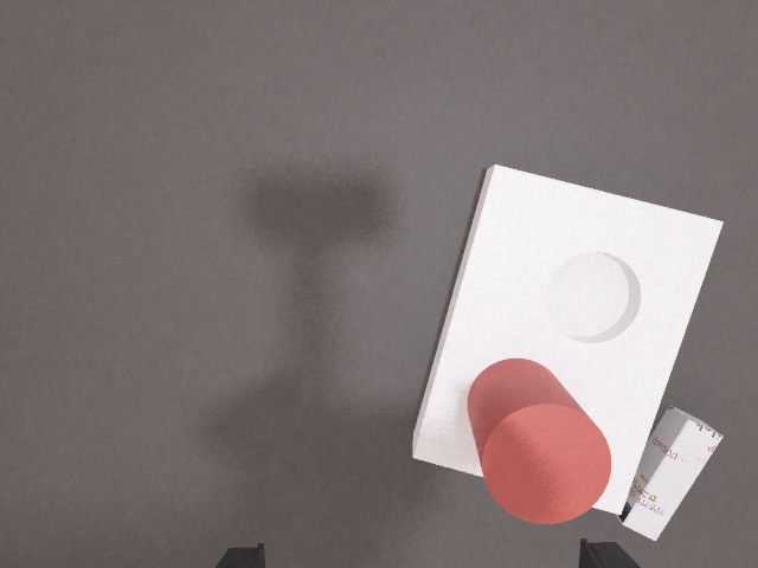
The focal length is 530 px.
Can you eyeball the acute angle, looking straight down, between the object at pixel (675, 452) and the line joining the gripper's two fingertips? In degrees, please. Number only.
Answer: 63
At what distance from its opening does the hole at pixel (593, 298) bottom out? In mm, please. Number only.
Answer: 14
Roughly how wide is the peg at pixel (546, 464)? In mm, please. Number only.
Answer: 48
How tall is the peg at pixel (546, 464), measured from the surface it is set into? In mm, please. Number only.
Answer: 63
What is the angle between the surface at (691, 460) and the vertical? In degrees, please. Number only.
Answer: 90
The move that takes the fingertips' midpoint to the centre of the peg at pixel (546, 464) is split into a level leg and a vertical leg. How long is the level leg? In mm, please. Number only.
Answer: 52
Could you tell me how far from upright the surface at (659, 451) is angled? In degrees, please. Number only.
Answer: 0
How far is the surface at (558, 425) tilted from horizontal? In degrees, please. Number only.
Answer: 0
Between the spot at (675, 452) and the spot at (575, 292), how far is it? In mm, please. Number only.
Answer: 96
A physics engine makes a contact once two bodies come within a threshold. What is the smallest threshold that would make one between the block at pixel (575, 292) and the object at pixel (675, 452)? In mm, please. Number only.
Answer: 8
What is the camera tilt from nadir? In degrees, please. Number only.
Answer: 9
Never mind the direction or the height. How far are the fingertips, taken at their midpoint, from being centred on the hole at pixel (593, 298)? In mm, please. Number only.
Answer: 90
